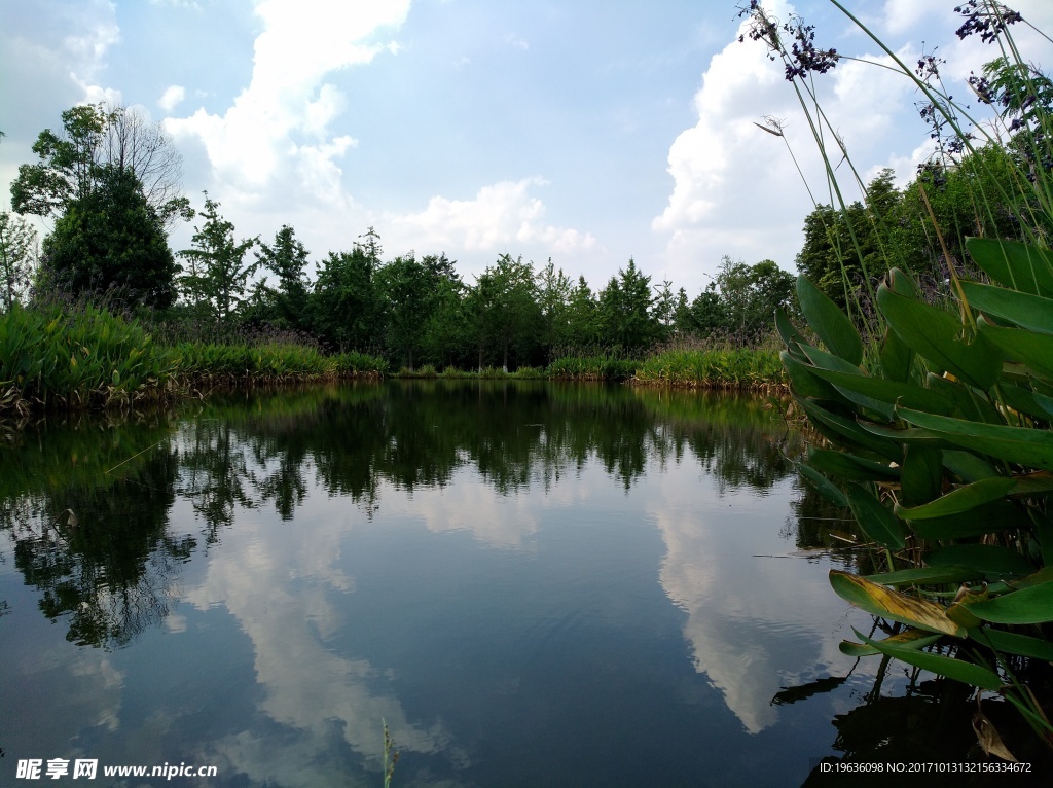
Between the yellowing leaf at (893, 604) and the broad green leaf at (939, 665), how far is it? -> Roughly 0.21 m in a straight line.
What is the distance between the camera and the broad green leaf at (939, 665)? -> That's 1.31 m.
